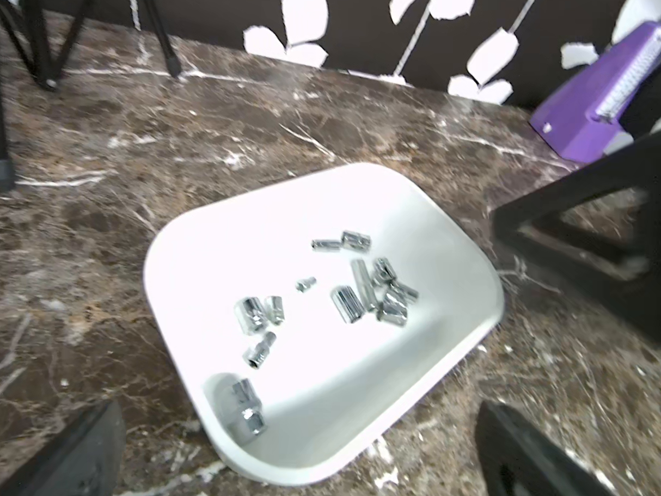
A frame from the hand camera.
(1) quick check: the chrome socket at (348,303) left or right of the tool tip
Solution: right
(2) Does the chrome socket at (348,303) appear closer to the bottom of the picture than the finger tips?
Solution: no
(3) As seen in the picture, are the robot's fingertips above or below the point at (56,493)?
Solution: above
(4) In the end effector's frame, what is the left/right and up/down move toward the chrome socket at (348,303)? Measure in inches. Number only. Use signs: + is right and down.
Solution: 1.4, 4.4
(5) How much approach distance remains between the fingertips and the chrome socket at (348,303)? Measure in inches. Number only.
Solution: 7.0
